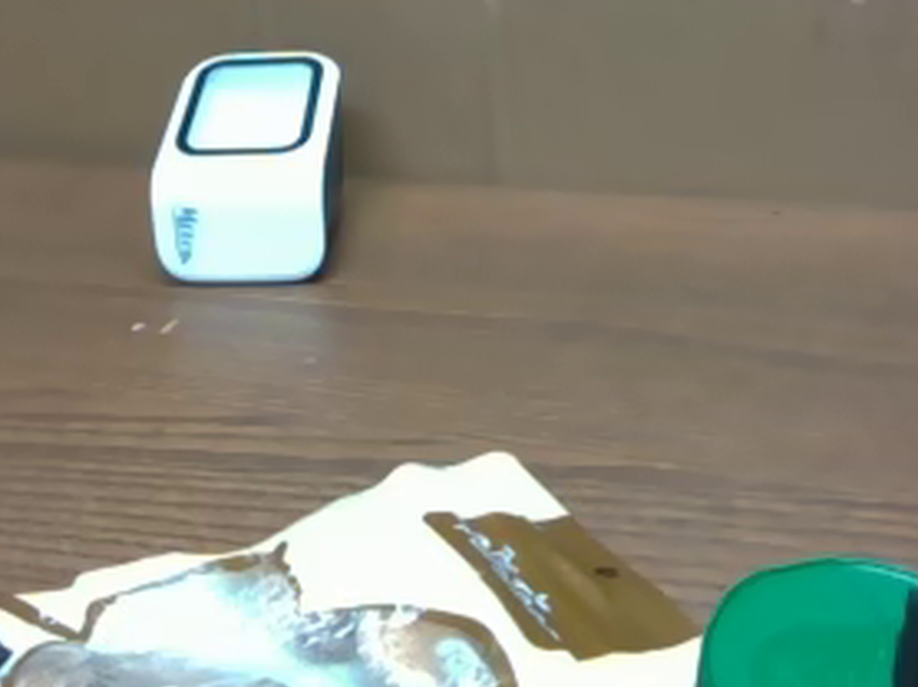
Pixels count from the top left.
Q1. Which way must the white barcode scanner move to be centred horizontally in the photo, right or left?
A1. Right.

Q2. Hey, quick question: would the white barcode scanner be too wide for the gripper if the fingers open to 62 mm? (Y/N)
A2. Y.

